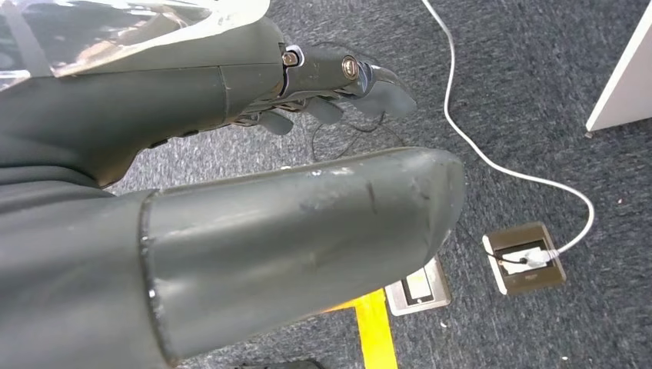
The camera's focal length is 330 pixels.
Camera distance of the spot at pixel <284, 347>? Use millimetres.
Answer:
~687 millimetres
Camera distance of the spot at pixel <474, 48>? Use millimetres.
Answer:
~769 millimetres
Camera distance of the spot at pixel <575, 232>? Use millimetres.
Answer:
~626 millimetres
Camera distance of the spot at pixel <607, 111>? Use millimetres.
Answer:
~592 millimetres
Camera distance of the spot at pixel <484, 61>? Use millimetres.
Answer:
~755 millimetres
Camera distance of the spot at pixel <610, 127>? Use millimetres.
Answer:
~664 millimetres
